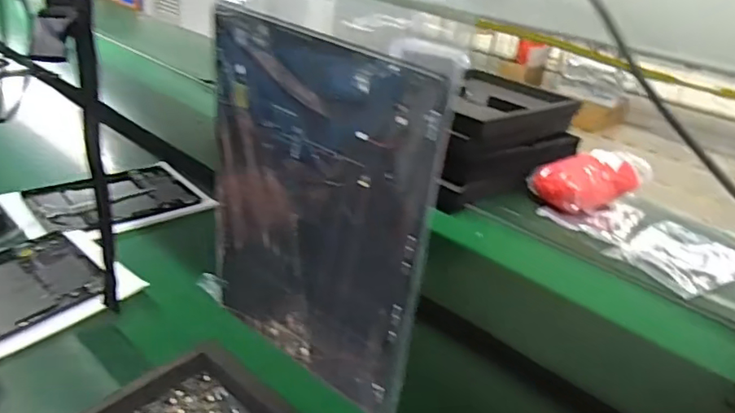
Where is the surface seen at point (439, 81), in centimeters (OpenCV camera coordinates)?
(3.2, -5.6, 25.4)

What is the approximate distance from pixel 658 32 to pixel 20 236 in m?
0.752

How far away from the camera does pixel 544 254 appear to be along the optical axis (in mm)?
915

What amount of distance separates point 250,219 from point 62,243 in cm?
46.9

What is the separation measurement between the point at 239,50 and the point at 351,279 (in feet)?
0.487

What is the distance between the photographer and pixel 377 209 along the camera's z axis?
0.306 meters

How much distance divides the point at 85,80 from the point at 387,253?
1.116ft

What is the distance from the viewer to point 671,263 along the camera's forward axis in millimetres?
926

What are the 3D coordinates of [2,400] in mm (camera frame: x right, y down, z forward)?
(-346, 184, 520)

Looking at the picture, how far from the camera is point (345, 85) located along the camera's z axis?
281 mm

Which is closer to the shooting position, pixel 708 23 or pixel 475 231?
pixel 708 23

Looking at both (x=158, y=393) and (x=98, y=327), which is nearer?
(x=158, y=393)

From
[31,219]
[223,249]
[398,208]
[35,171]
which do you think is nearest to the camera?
[398,208]

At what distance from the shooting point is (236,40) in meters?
0.320

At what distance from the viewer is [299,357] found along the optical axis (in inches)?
15.99

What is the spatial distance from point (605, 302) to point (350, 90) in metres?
0.666

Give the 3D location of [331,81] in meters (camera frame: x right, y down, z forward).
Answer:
(-0.018, -0.063, 0.284)

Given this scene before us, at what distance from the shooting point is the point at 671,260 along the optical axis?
3.060ft

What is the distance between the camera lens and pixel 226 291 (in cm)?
43.5

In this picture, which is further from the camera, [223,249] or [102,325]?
[102,325]

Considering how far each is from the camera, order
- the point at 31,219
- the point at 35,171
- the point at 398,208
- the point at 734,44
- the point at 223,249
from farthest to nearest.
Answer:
the point at 35,171, the point at 31,219, the point at 223,249, the point at 398,208, the point at 734,44

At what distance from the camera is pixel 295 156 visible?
326 mm

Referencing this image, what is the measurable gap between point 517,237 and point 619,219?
0.811 feet
